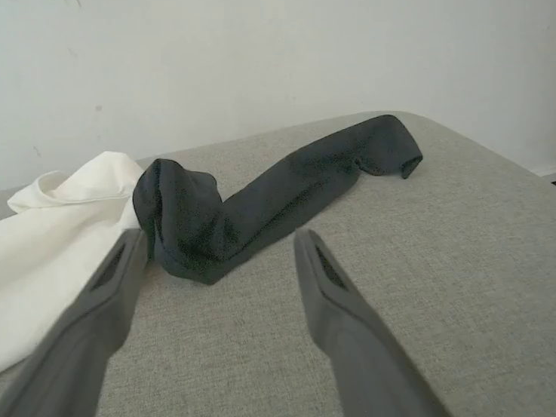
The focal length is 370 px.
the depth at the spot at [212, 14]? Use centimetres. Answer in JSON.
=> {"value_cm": 50.9}
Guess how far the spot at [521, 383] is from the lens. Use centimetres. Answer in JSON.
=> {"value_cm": 20.0}
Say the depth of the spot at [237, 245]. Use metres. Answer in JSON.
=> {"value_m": 0.267}
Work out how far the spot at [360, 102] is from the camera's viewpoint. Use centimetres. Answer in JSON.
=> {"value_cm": 64.4}
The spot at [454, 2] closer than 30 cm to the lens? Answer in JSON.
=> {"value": false}
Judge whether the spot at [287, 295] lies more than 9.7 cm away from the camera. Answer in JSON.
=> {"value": true}
